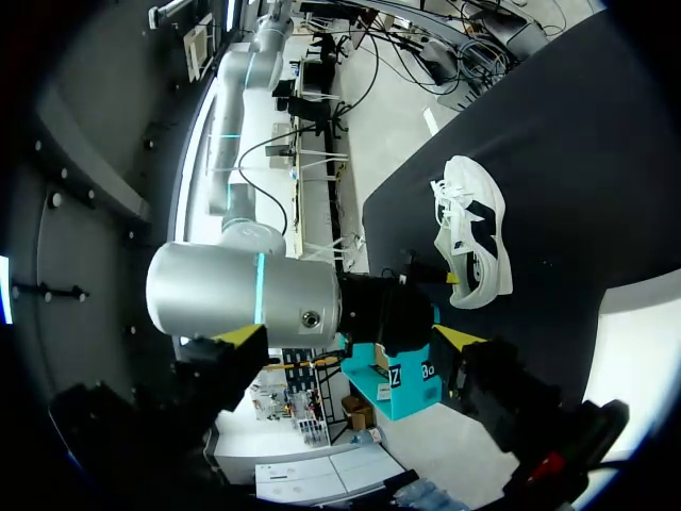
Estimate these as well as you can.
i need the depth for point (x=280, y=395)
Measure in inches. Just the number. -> 112.0
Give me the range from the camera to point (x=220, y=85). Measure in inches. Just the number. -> 15.8
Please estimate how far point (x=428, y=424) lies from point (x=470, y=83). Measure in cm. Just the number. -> 259.5
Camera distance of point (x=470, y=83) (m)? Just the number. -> 0.773
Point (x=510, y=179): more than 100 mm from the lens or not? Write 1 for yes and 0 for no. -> 1
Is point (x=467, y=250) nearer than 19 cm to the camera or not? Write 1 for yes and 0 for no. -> 0
